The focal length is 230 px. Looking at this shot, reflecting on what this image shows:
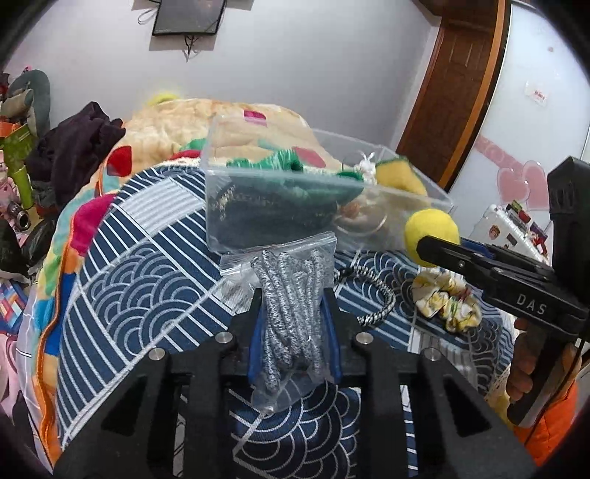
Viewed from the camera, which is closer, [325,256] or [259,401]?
[259,401]

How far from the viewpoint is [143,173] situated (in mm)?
238

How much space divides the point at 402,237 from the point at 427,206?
44 mm

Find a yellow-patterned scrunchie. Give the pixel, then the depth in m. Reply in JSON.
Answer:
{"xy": [446, 299], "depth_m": 0.169}

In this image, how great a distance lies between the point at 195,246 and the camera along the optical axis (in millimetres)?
168

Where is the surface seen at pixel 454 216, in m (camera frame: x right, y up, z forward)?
(0.965, 0.134, 1.126)

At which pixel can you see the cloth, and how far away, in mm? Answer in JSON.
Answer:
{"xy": [140, 287], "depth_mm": 126}

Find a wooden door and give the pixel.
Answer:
[457, 74]

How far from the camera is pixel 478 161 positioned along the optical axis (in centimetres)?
92.8

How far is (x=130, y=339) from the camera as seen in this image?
99 mm

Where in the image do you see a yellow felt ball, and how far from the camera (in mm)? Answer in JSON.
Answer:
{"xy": [431, 231], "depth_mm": 153}

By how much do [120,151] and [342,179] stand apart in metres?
0.582

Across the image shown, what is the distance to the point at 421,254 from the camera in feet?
0.490

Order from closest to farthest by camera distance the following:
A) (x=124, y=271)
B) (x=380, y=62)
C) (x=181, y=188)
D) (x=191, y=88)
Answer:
(x=124, y=271), (x=181, y=188), (x=191, y=88), (x=380, y=62)

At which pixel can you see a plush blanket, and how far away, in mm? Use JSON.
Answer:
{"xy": [229, 118], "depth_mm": 236}

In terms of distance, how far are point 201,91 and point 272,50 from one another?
1.770 ft

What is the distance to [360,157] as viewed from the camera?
32.1 cm

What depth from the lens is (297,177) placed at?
141 mm

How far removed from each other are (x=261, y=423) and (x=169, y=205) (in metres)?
0.198

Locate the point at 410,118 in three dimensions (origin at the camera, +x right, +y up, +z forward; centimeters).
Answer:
(114.9, 119.8, 183.7)

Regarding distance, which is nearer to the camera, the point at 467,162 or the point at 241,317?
the point at 241,317

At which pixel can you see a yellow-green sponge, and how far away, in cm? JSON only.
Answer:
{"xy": [396, 172], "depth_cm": 18.5}

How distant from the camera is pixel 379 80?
1.539m
